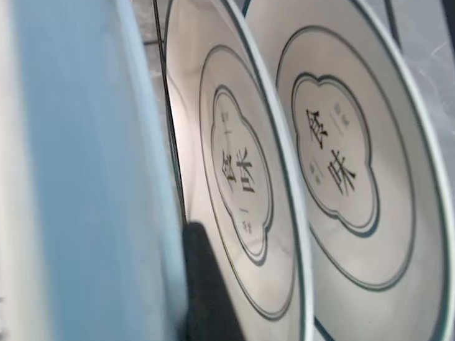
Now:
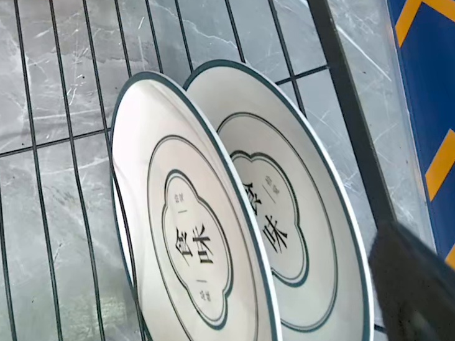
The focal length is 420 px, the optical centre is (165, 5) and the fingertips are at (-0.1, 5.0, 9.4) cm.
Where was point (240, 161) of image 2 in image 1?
[306, 84]
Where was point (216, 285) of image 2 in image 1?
[257, 216]
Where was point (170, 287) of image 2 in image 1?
[217, 214]
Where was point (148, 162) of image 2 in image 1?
[199, 77]
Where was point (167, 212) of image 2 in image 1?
[215, 132]
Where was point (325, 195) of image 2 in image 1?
[405, 132]
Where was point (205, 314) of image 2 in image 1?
[247, 247]
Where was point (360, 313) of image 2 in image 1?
[439, 280]
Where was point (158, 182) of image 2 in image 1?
[208, 98]
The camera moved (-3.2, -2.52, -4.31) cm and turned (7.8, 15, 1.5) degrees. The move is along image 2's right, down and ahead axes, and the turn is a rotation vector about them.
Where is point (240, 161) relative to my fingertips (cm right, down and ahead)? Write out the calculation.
Same point in image 1: (306, 84)
Lens distortion: small
Without the rotation = (306, 84) rotated by (-7.8, -15, -1.5) degrees = (196, 137)
Parallax in x = 196 − 240 = -44 px
Pixels from centre = 196 − 165 = 31 px
Depth = (focal length × move right − pixels from centre × move ahead) / parallax = (420 × (-3.2) − 31 × (-4.31)) / (-44) = (-1344 − (-133.61)) / (-44) = -1210.39 / (-44) = 27.5 cm
Right of the camera ≈ 5.0 cm
Down from the camera ≈ 9.6 cm
Offset = (right, down, depth) − fingertips = (5.0, 9.6, 27.5) − (-0.1, 5.0, 9.4) = (5.1, 4.6, 18.1) cm
Is that point where the fingertips would close? no
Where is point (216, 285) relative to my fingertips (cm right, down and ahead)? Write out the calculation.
Same point in image 1: (257, 216)
Lens distortion: small
Without the rotation = (257, 216) rotated by (-7.8, -15, -1.5) degrees = (155, 286)
Parallax in x = 155 − 216 = -61 px
Pixels from centre = 155 − 165 = -10 px
Depth = (focal length × move right − pixels from centre × move ahead) / parallax = (420 × (-3.2) − (-10) × (-4.31)) / (-61) = (-1344 − 43.1) / (-61) = -1387.1 / (-61) = 22.7 cm
Right of the camera ≈ 2.8 cm
Down from the camera ≈ 14.3 cm
Offset = (right, down, depth) − fingertips = (2.8, 14.3, 22.7) − (-0.1, 5.0, 9.4) = (2.9, 9.3, 13.3) cm
Is that point where the fingertips would close? no
